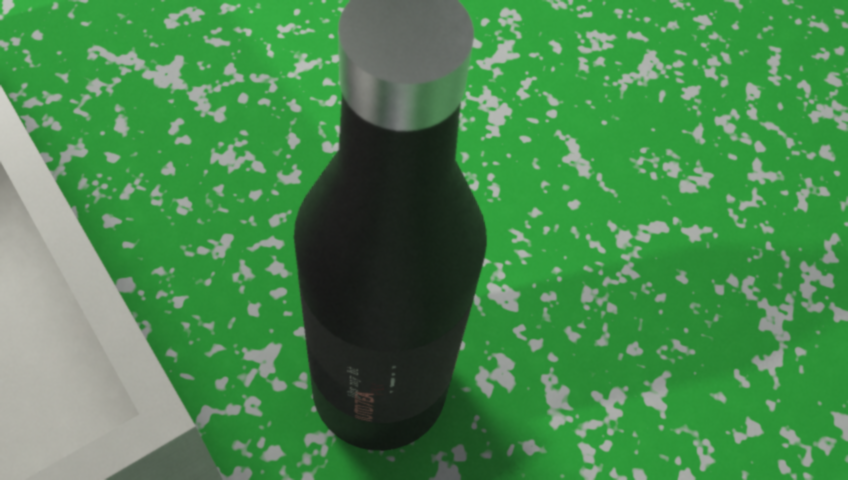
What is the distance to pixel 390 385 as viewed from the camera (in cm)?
31.5

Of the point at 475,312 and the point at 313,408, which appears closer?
the point at 313,408

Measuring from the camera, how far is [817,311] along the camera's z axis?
1.426ft

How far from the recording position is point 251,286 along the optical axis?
16.56 inches

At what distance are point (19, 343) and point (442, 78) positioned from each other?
28.3 cm

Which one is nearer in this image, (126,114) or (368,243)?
(368,243)

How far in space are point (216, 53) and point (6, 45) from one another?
10.9 centimetres

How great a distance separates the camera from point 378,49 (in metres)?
0.197

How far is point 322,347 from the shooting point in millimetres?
308

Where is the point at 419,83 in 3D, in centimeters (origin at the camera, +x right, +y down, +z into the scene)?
(-0.1, -3.3, 19.3)

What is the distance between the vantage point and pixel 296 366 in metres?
0.404

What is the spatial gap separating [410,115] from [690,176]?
0.982ft

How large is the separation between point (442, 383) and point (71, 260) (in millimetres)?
140

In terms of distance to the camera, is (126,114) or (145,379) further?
(126,114)

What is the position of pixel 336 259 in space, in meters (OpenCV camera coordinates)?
(-0.025, 0.006, 0.257)

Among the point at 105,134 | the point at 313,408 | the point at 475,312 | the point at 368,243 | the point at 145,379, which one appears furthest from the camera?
the point at 105,134

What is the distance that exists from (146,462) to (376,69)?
144 millimetres

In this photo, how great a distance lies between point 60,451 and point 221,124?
6.96 inches

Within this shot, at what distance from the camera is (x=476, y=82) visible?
0.487m

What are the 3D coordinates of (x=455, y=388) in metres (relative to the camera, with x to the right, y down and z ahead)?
(0.014, 0.066, 0.404)

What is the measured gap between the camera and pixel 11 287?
40.9cm

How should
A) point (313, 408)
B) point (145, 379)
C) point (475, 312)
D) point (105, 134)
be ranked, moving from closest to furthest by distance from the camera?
point (145, 379), point (313, 408), point (475, 312), point (105, 134)

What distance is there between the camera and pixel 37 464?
14.67 inches
